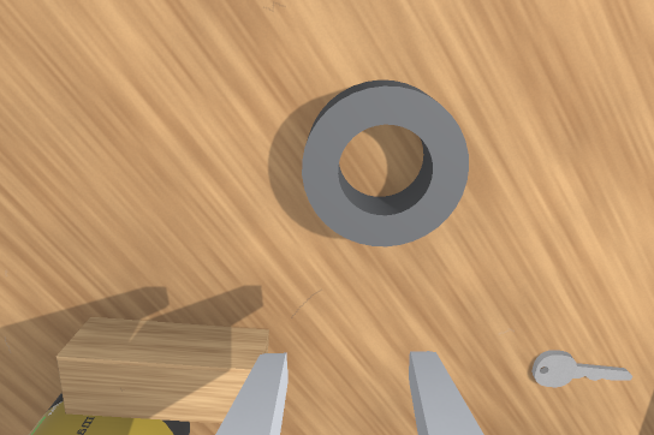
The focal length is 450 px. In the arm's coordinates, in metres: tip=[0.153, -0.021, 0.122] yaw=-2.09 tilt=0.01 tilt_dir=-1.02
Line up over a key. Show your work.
Key: pixel (569, 369)
Spot straight below the gripper: (346, 240)
Error right in the picture ~ 0.100 m
Error up in the picture ~ -0.064 m
Picture right, in the arm's axes = (cos(yaw), sin(yaw)) = (cos(-2.09), sin(-2.09)) = (-0.496, -0.868)
Picture up, in the arm's axes = (-sin(yaw), cos(yaw)) = (0.868, -0.496)
Move = error right * picture right + error up * picture up = 0.100 * (-0.496, -0.868) + (-0.064) * (0.868, -0.496) = (-0.105, -0.055) m
Goal = tip + move = (0.153, -0.021) + (-0.105, -0.055) = (0.048, -0.076) m
Length of the move = sqrt((-0.105)**2 + (-0.055)**2) = 0.119 m
Lined up to begin with (within 0.02 m)? 0.119 >= 0.02, so no
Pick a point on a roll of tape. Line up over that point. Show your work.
Roll of tape: pixel (400, 207)
Spot straight below the gripper: (346, 240)
Error right in the picture ~ 0.019 m
Error up in the picture ~ 0.020 m
Picture right, in the arm's axes = (cos(yaw), sin(yaw)) = (cos(-2.09), sin(-2.09)) = (-0.496, -0.868)
Picture up, in the arm's axes = (-sin(yaw), cos(yaw)) = (0.868, -0.496)
Move = error right * picture right + error up * picture up = 0.019 * (-0.496, -0.868) + 0.020 * (0.868, -0.496) = (0.008, -0.026) m
Goal = tip + move = (0.153, -0.021) + (0.008, -0.026) = (0.161, -0.047) m
Length of the move = sqrt(0.008**2 + (-0.026)**2) = 0.027 m
Lined up to begin with (within 0.02 m)? 0.027 >= 0.02, so no
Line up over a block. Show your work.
Block: pixel (156, 369)
Spot straight below the gripper: (346, 240)
Error right in the picture ~ -0.072 m
Error up in the picture ~ -0.040 m
Picture right, in the arm's axes = (cos(yaw), sin(yaw)) = (cos(-2.09), sin(-2.09)) = (-0.496, -0.868)
Picture up, in the arm's axes = (-sin(yaw), cos(yaw)) = (0.868, -0.496)
Move = error right * picture right + error up * picture up = -0.072 * (-0.496, -0.868) + (-0.040) * (0.868, -0.496) = (0.001, 0.082) m
Goal = tip + move = (0.153, -0.021) + (0.001, 0.082) = (0.154, 0.061) m
Length of the move = sqrt(0.001**2 + 0.082**2) = 0.082 m
Lined up to begin with (within 0.02 m)? 0.082 >= 0.02, so no
